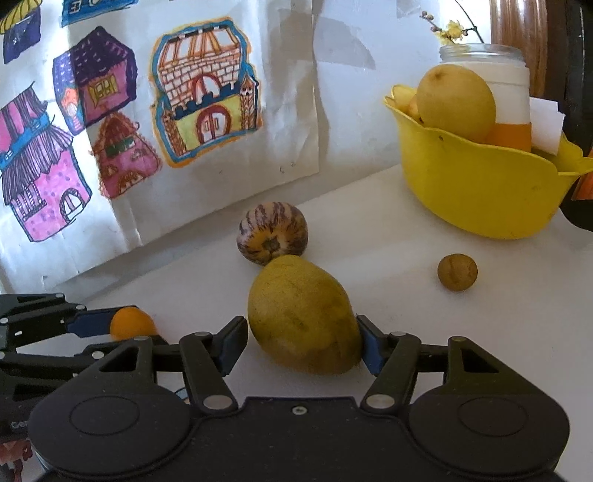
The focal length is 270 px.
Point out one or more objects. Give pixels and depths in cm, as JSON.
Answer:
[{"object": "small brown longan", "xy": [457, 273], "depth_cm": 16.5}, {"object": "striped round fruit", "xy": [272, 237], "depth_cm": 18.9}, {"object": "yellow mango", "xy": [300, 312], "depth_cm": 11.1}, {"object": "white jar", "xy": [497, 85], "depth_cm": 13.2}, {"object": "yellow bowl", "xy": [482, 193], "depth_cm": 16.3}, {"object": "table", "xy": [408, 304], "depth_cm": 17.3}]

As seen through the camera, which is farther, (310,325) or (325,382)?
(325,382)

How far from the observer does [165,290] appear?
20.3 centimetres

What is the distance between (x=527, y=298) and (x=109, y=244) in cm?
32.5

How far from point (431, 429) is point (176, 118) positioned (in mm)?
212

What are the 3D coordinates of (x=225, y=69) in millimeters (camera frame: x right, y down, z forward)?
(-53, -134, 164)

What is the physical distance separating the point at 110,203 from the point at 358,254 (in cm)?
19.2

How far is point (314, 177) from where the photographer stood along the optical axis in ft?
0.88

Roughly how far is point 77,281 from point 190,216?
4.66 inches

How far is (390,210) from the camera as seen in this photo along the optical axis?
0.816 feet

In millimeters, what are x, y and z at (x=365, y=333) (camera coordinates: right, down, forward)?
(28, 34, 113)

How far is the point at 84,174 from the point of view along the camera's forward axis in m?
0.14

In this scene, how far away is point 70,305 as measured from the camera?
14.1 centimetres

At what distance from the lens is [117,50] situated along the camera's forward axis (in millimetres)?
114

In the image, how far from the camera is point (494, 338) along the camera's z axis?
0.468 feet

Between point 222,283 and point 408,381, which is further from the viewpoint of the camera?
point 222,283

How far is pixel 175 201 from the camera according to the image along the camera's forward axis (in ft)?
0.65

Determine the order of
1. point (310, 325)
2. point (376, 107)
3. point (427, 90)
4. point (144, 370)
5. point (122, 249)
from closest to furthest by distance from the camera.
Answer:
point (144, 370), point (310, 325), point (427, 90), point (122, 249), point (376, 107)
